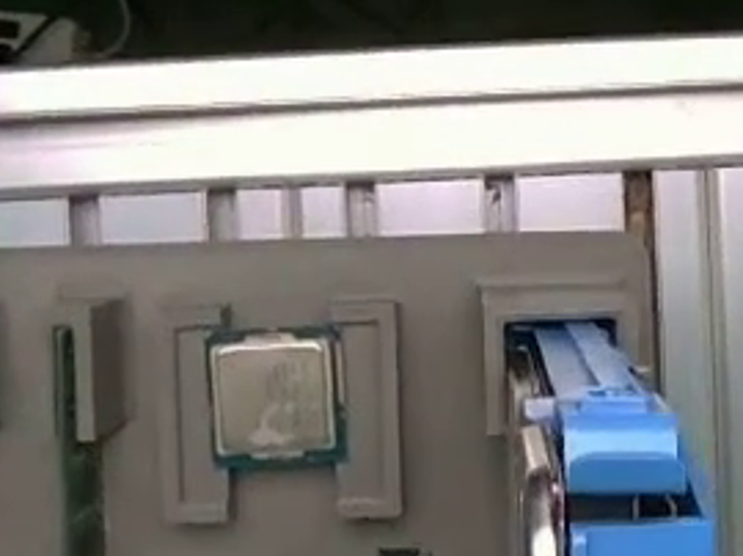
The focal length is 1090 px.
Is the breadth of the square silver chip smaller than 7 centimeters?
yes
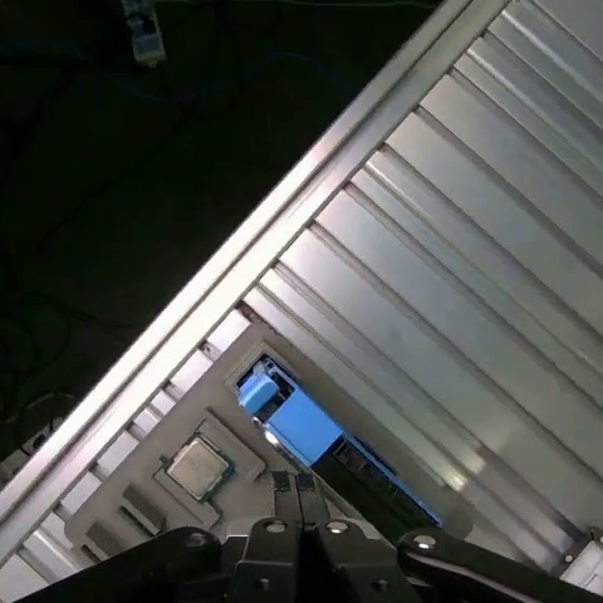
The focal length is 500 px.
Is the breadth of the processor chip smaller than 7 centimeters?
yes
